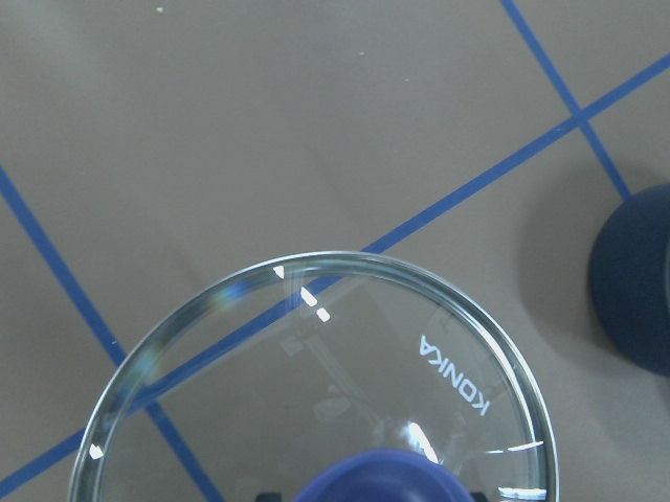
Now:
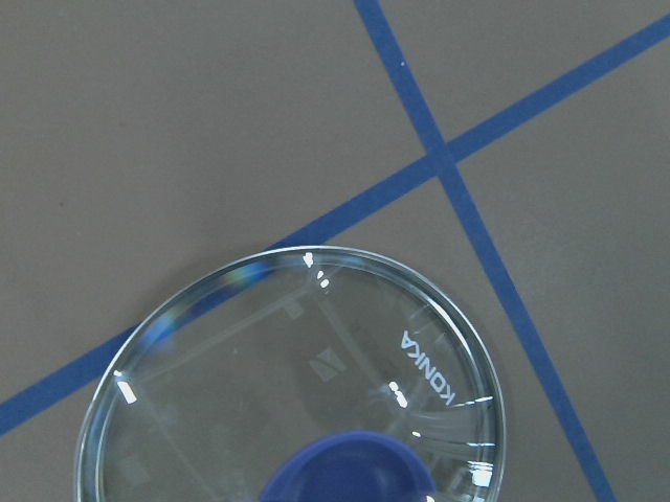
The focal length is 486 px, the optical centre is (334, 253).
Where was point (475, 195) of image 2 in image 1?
[171, 416]
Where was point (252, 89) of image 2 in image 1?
[17, 369]
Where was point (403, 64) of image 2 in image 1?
[115, 340]
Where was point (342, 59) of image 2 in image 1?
[74, 343]
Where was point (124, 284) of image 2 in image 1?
out of view
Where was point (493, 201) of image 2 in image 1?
[185, 418]
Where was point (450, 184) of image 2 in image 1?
[152, 411]
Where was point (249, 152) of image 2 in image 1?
[16, 406]
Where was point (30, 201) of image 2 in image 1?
out of view
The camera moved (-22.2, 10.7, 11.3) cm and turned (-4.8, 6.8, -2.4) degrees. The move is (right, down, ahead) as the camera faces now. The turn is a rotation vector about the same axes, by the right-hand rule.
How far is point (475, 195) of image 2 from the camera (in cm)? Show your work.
In image 1: (171, 416)
Lens distortion: small
Corrected for the turn = (171, 416) rotated by (4.8, -6.8, 2.4) degrees = (103, 370)
Disparity in x = 103 - 475 = -372 px
Pixels from centre = 103 - 334 = -231 px
Depth = (focal length · move right - pixels from centre · move ahead) / disparity = (486 · (-22.2) - (-231) · 11.3) / (-372) = (-10789.2 - (-2610.3)) / (-372) = -8178.9 / (-372) = 22.0 cm
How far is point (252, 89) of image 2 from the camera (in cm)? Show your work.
In image 1: (17, 369)
Lens distortion: small
Corrected for the turn = (17, 369) rotated by (4.8, -6.8, 2.4) degrees = (-71, 320)
Disparity in x = -71 - 252 = -323 px
Pixels from centre = -71 - 334 = -405 px
Depth = (focal length · move right - pixels from centre · move ahead) / disparity = (486 · (-22.2) - (-405) · 11.3) / (-323) = (-10789.2 - (-4576.5)) / (-323) = -6212.7 / (-323) = 19.2 cm
